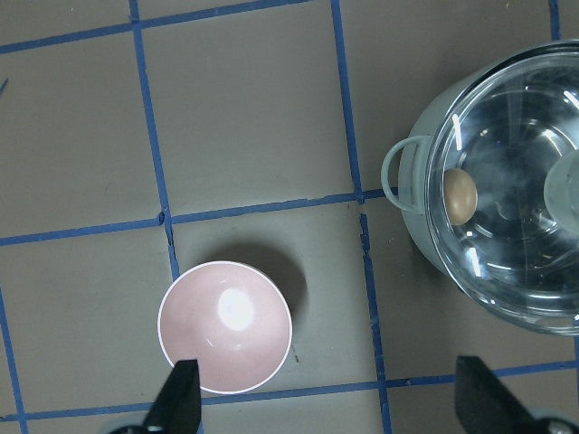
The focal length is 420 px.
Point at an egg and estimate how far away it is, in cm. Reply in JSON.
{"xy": [461, 196], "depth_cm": 42.1}
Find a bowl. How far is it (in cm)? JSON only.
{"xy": [223, 318], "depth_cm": 52.3}
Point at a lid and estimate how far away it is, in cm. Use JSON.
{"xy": [503, 169], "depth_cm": 46.0}
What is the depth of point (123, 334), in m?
0.543
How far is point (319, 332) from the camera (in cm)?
52.5
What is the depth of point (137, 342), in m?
0.543
